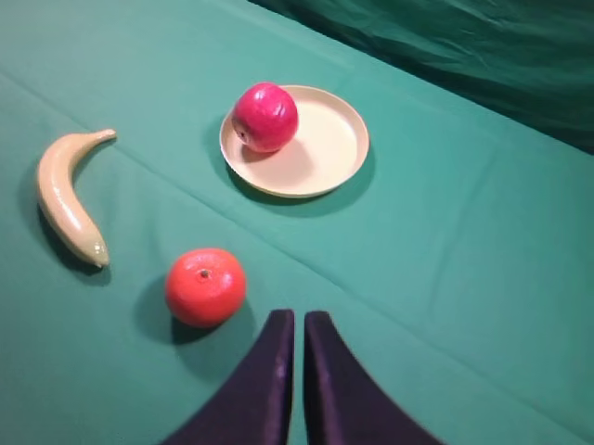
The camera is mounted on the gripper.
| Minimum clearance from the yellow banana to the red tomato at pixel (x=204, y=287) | 7.9 cm |
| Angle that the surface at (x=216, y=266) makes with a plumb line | 75 deg |
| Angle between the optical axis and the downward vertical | 33 deg |
